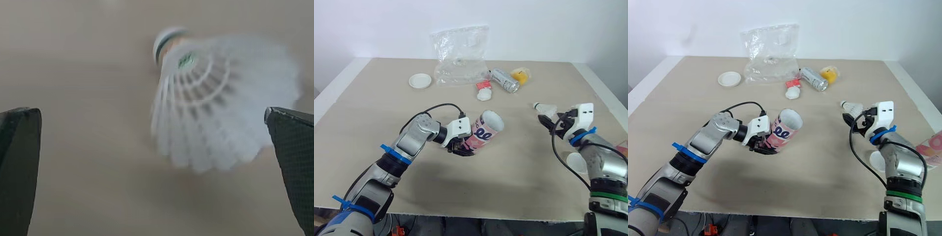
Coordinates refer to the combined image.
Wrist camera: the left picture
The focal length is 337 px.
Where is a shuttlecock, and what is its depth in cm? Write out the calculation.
Location: (223, 101)
Edges: (155, 98), (295, 102)
Span in the image = √((295 − 155)² + (102 − 98)²) = 140 px
Actual span ≈ 6.9 cm
Distance = focal length × actual span / span in the image = 337 × 6.9 / 140 = 16.6 cm
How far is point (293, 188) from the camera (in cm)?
8.7
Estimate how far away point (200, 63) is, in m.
0.167
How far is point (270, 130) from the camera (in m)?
0.101
